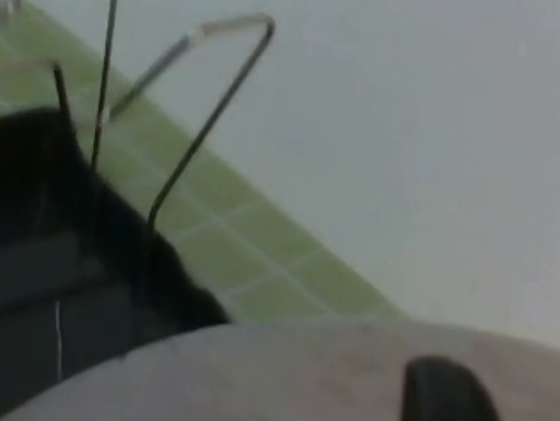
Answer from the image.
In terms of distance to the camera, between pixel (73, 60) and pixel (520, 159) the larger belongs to pixel (73, 60).
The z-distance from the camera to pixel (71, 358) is 439 mm.
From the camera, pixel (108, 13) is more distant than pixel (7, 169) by 101 mm.
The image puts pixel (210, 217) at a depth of 543 mm.
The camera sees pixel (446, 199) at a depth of 493 mm.
